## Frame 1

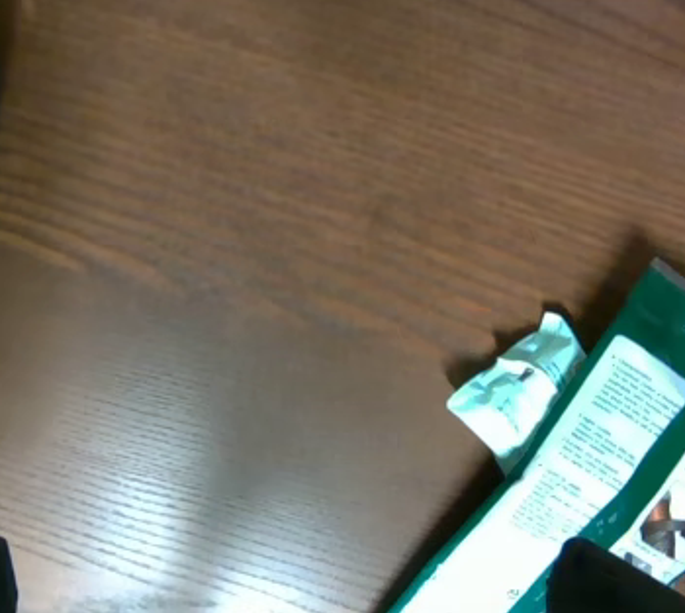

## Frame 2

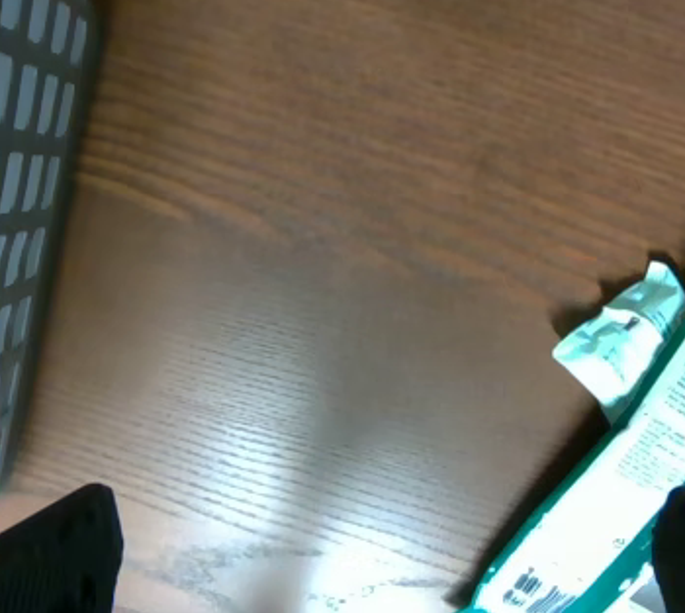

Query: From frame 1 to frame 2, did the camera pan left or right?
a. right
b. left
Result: b
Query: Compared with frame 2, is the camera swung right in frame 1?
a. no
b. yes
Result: b
